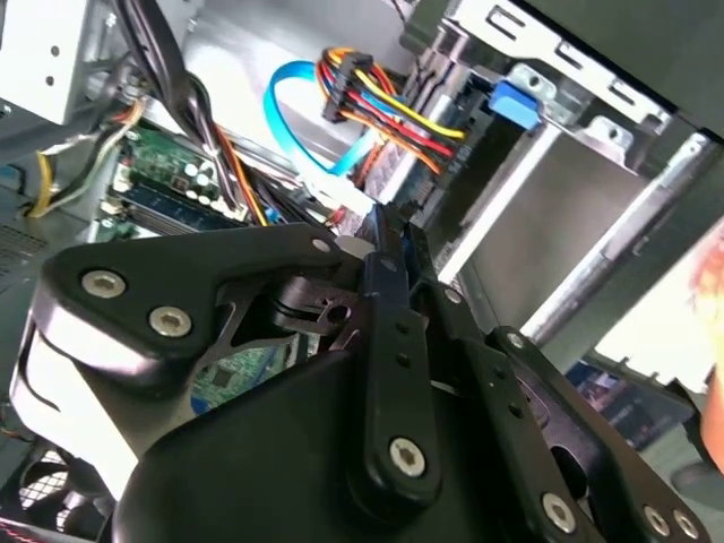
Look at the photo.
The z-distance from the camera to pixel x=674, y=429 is 44.3 centimetres.
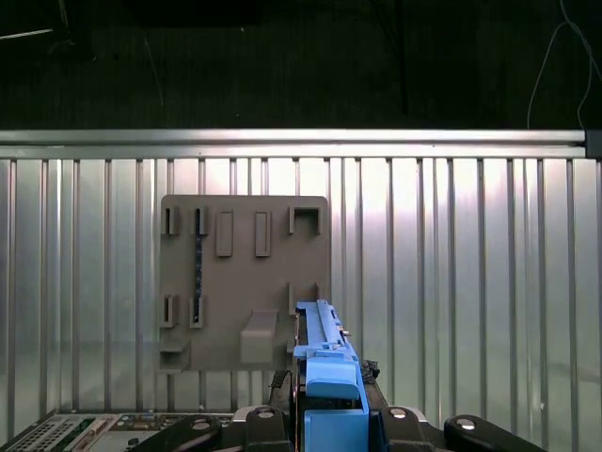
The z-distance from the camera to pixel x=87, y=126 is 127.8 centimetres.
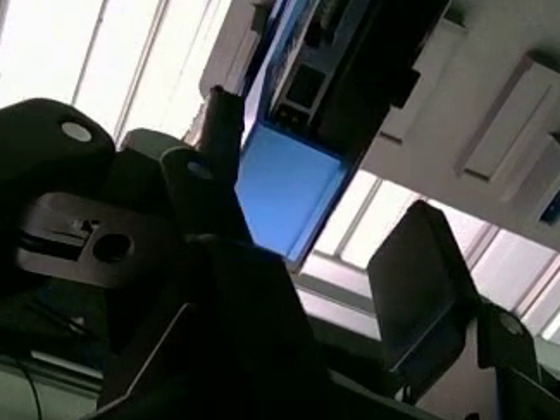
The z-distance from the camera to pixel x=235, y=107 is 14.2 centimetres.
